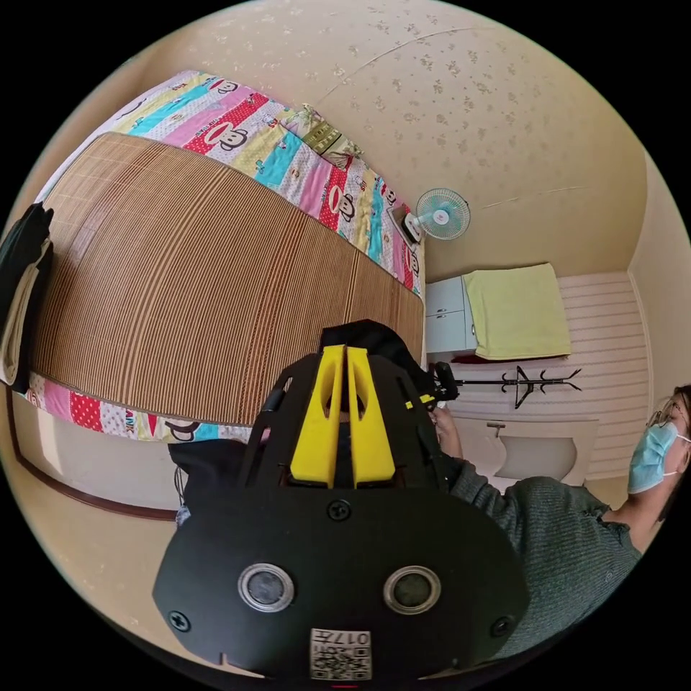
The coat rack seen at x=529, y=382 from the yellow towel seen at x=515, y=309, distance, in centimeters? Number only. 69.1
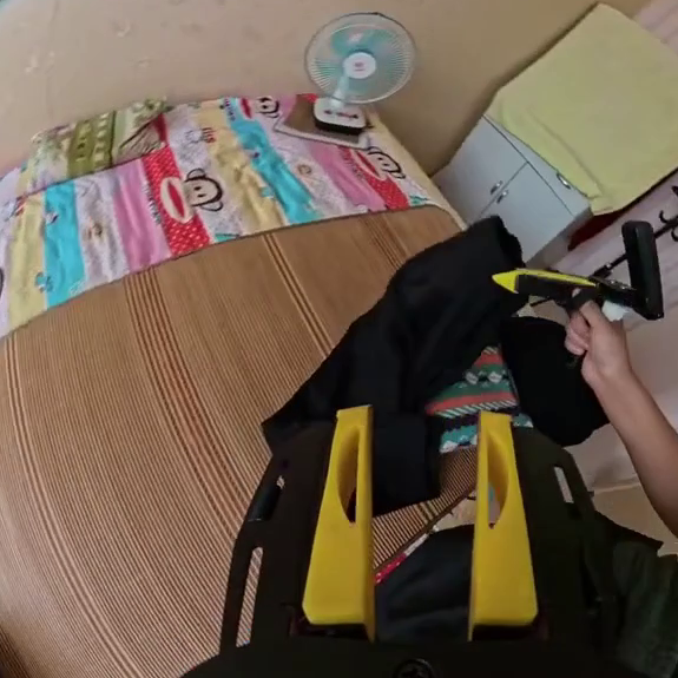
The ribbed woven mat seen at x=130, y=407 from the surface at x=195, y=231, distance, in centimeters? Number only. 41.5
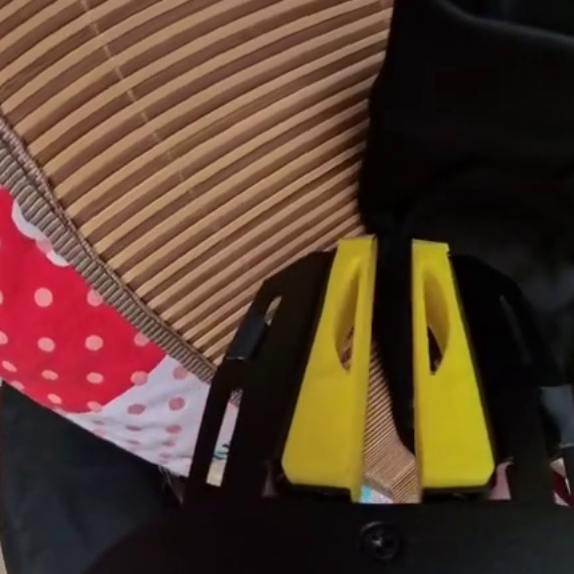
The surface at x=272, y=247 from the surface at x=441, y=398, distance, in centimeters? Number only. 10.7
